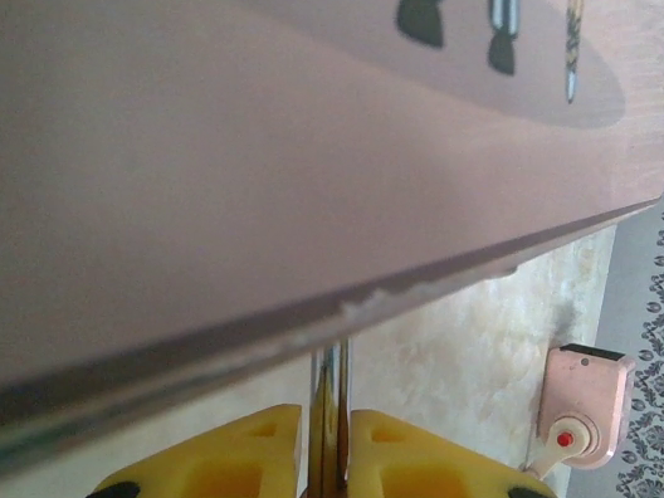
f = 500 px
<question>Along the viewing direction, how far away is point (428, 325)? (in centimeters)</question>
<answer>22.9 cm from the camera.</answer>
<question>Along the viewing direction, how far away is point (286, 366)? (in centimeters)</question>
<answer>15.4 cm from the camera.</answer>
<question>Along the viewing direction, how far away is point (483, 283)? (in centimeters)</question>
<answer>27.7 cm from the camera.</answer>
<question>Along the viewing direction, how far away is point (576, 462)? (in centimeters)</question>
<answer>37.2 cm from the camera.</answer>
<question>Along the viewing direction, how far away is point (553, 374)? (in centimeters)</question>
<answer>39.5 cm from the camera.</answer>
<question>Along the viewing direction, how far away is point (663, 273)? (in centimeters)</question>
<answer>61.3 cm from the camera.</answer>
